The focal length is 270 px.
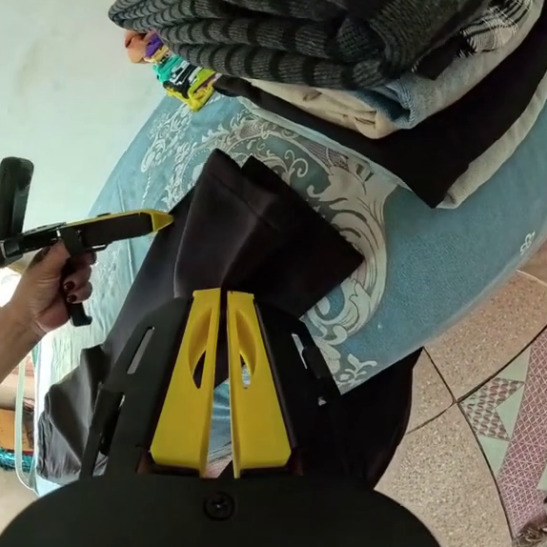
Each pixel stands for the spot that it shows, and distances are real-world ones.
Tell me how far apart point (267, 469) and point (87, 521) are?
0.043 m

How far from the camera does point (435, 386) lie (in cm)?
77.4

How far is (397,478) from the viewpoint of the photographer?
2.410 ft

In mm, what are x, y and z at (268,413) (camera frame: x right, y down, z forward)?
(0, 38, 68)

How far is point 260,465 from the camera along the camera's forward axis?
0.055 metres

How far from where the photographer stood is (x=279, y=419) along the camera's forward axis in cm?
6.6

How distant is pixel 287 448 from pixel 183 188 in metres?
0.510

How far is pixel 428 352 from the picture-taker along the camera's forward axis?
81.8cm

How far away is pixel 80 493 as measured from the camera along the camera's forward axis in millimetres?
33

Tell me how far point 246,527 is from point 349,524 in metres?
0.021

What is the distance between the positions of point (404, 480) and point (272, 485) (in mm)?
1061

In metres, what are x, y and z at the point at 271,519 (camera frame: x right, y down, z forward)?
(0.002, 0.047, 0.039)

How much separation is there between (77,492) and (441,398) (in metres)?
1.005

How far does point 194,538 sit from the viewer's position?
0.106ft

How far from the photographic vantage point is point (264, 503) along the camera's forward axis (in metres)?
0.041

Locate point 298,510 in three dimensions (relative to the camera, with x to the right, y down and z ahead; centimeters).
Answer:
(0.8, 4.7, 4.1)

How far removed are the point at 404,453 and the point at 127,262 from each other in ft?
3.495

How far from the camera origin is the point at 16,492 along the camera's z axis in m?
1.428
